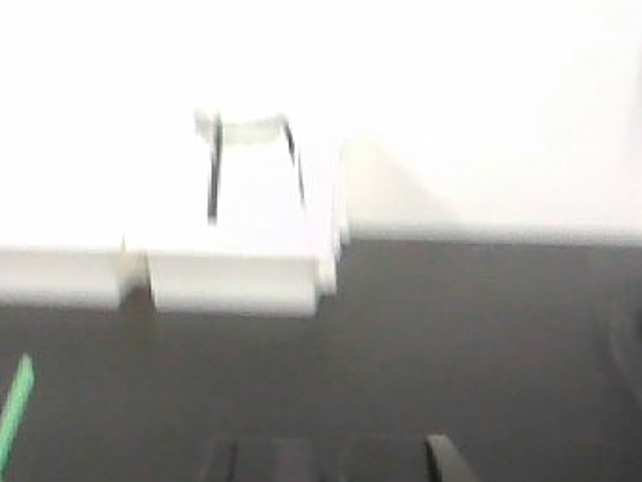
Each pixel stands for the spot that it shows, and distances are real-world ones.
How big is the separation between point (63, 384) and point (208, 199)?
0.196m

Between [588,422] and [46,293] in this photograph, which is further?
[46,293]

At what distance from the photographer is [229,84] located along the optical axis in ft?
2.934

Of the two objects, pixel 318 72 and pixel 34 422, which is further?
pixel 318 72

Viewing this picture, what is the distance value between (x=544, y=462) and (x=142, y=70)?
56.4 cm

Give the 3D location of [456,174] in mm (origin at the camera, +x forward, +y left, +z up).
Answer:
(897, -130, 63)

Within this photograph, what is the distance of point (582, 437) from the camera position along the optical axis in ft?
1.764

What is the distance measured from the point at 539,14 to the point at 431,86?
4.51 inches

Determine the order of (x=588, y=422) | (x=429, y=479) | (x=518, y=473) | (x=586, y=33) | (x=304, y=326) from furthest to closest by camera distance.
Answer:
(x=586, y=33), (x=304, y=326), (x=588, y=422), (x=518, y=473), (x=429, y=479)

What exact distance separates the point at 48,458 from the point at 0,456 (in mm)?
148

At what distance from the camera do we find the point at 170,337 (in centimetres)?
67.9

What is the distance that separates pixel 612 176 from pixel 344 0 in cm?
30.1

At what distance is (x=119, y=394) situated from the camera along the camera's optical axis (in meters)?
0.596

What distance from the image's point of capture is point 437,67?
0.869m

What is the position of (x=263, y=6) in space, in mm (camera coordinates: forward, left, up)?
(869, 53, 217)

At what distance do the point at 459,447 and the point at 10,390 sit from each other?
290 mm

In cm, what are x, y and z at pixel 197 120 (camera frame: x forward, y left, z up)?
(74.4, 9.8, 9.6)

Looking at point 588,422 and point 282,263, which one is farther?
point 282,263

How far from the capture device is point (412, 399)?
0.583 m

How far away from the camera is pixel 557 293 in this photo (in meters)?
0.757

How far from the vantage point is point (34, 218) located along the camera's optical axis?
738 mm

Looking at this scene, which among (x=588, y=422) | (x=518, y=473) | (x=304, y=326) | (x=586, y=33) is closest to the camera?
(x=518, y=473)

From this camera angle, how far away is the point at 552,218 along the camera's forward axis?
0.901 metres
